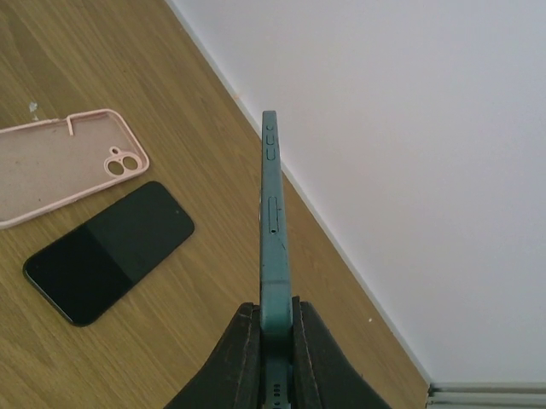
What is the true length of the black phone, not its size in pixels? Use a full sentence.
Tip to tip, the black phone measures about 14.6 cm.
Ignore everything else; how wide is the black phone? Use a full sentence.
A gripper closing on the black phone needs an opening of about 7.0 cm.
